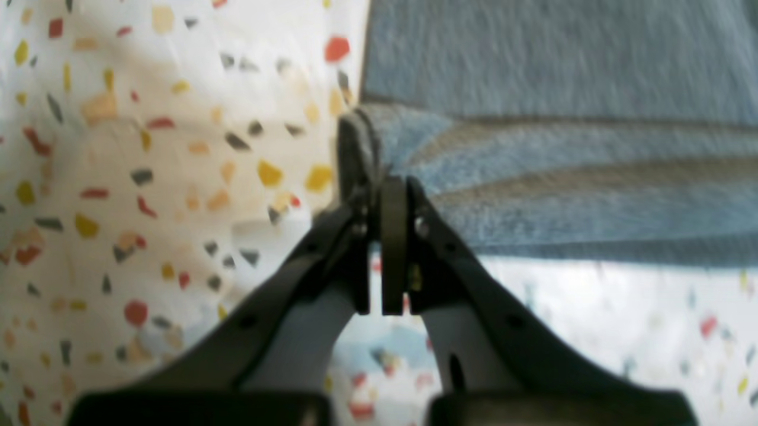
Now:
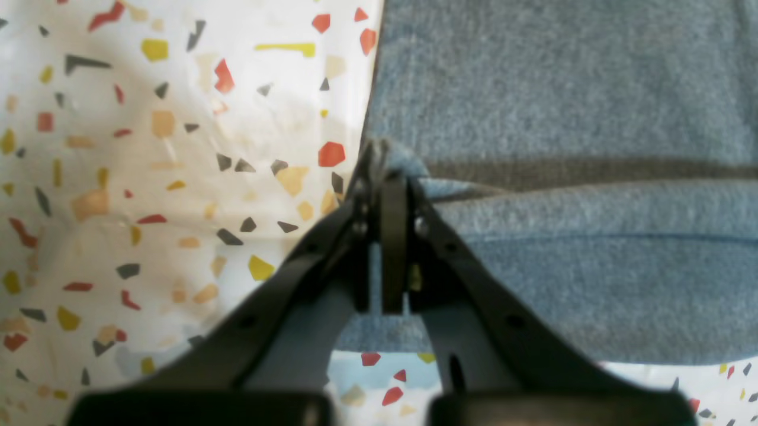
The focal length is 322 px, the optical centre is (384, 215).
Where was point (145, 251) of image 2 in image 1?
[156, 156]
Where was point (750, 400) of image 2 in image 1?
out of view
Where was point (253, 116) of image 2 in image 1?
[256, 9]
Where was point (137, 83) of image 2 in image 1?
out of view
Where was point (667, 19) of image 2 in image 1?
out of view
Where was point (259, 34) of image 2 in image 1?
out of view
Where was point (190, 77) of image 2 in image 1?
out of view
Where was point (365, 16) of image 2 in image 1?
out of view
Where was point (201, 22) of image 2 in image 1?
out of view
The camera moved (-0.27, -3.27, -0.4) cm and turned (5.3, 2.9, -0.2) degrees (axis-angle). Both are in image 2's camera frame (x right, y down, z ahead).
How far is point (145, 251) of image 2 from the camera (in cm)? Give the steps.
Match in image 1: (156, 156)
Lens distortion: small
With the camera's turn undone = (156, 156) rotated by (-5.3, -2.9, 0.2) degrees = (134, 184)
Parallax in y = 184 - 251 = -67 px
Pixels from centre = 184 - 215 = -31 px
Depth = (focal length * move down - pixels from centre * move ahead) / parallax = (322 * (-3.27) - (-31) * (-0.4)) / (-67) = (-1052.94 - 12.4) / (-67) = -1065.34 / (-67) = 15.9 cm
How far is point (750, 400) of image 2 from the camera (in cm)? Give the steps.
Match in image 1: out of view, so can't triangulate
Estimated depth ≈ 16.3 cm
